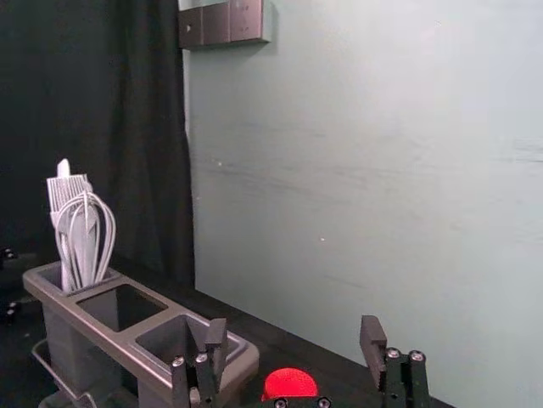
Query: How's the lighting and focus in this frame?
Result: The wall is evenly lit and the left side is quite dark, with slightly soft focus overall.
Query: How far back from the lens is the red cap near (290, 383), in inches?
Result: 7.0 inches
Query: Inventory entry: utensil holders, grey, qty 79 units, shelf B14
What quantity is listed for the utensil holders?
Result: The entry lists 79 units.
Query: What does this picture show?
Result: It shows a robot gripper's view of a grey compartment holder with pale utensils in it, next to a plain wall and a dark curtain.
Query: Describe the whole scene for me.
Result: A grey holder with several compartments stands at the lower left, with a white brush and a whisk-like utensil in one of them. A dark curtain hangs behind it and a pale grey-green wall fills the right side. Black gripper fingers and a red rounded object show along the bottom edge.
